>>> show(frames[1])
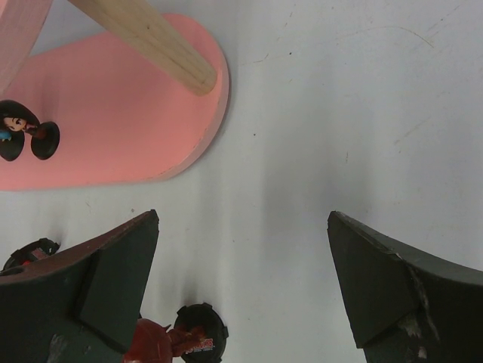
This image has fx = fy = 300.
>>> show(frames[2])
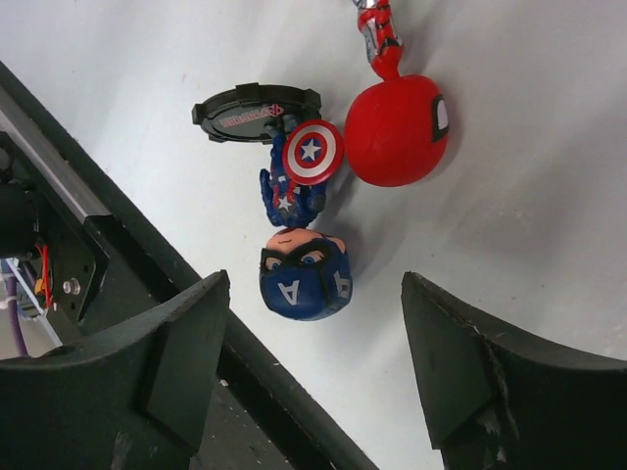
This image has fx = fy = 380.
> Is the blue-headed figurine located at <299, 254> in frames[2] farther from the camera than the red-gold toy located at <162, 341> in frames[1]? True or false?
False
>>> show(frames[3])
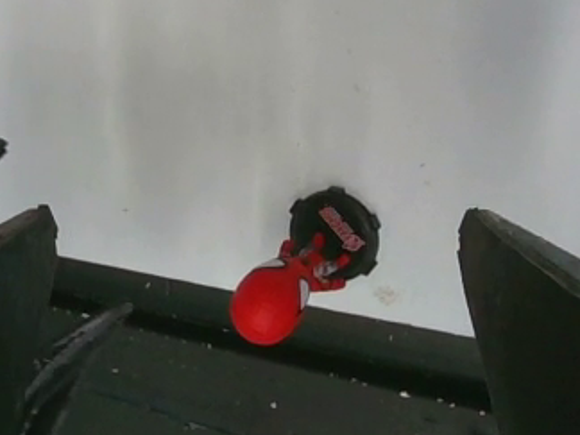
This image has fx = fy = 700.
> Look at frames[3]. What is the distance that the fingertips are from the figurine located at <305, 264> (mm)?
230 millimeters
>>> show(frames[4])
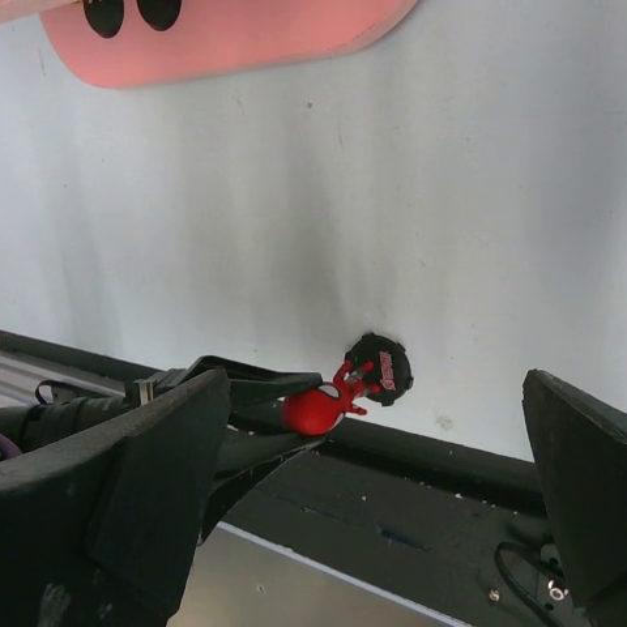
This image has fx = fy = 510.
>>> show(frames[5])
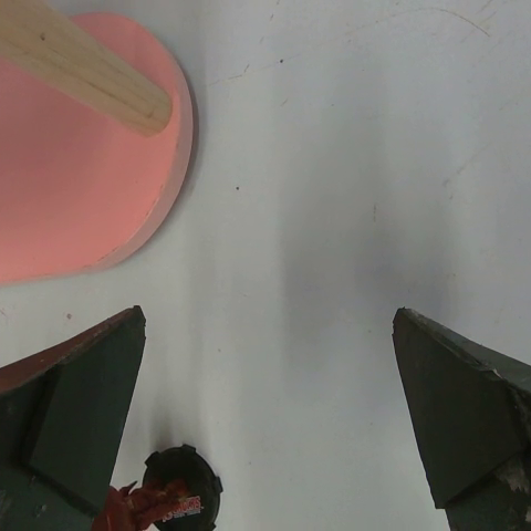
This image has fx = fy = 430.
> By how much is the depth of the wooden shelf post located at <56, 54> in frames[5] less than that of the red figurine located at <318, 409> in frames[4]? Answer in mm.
145 millimeters
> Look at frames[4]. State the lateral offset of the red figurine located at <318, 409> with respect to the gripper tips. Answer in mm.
Left: 38 millimeters
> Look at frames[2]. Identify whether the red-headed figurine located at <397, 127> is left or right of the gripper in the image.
Right
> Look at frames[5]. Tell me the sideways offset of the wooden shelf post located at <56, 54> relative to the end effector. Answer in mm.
Left: 92 millimeters
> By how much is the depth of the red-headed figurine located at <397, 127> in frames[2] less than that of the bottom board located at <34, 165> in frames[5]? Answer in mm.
165 millimeters
